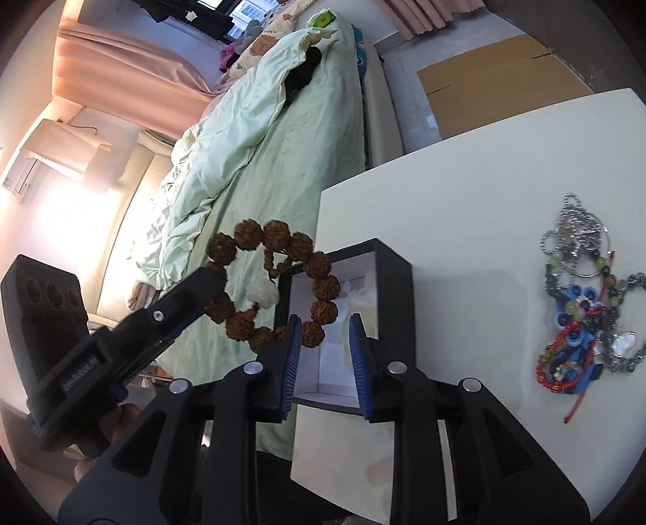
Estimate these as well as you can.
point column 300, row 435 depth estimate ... 21.8 centimetres.
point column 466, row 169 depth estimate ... 19.0 centimetres.
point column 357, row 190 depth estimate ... 28.3 centimetres.
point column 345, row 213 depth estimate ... 28.4 centimetres.
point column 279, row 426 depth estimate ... 24.9 centimetres.
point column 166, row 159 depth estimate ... 197.9 centimetres.
